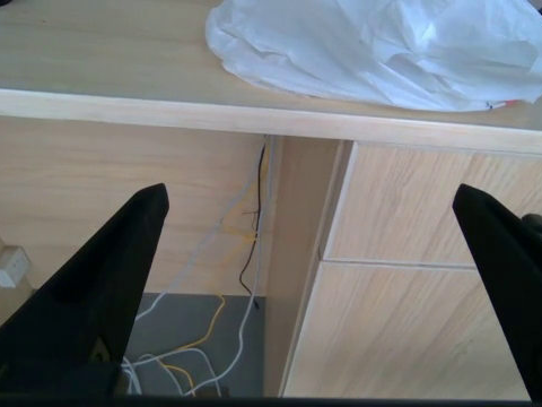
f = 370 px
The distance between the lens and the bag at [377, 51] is twenty-two centimetres.
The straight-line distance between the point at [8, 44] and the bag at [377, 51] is twenty-seven centimetres.
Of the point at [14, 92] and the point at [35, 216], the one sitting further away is the point at [35, 216].
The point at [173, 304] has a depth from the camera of one hundred sixteen centimetres.
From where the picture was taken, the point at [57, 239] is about one hundred two centimetres away.
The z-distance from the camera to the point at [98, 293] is eight centimetres.
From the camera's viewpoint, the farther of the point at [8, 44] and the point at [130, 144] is the point at [130, 144].
